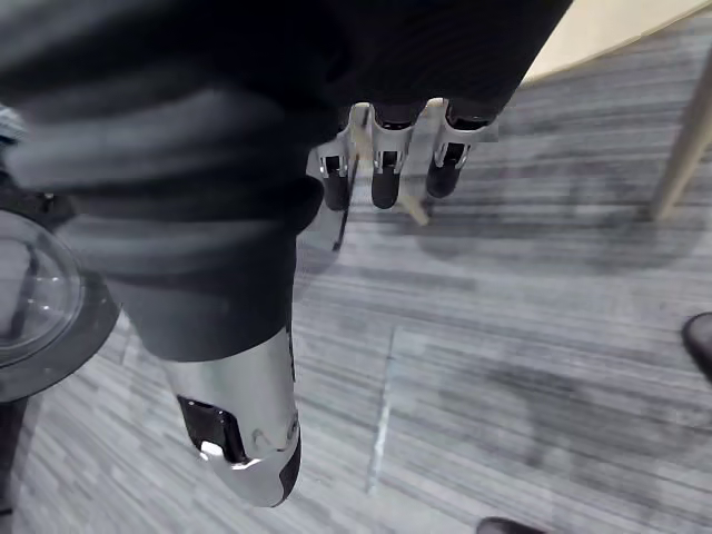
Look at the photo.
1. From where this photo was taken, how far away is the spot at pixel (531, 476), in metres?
0.533 metres.
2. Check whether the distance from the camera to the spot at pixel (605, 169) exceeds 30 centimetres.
Yes.
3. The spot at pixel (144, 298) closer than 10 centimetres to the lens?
Yes.
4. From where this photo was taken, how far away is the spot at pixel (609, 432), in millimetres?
495 millimetres.
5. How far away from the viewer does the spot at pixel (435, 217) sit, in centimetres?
71.5 centimetres.
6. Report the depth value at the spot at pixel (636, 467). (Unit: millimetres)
469 millimetres.
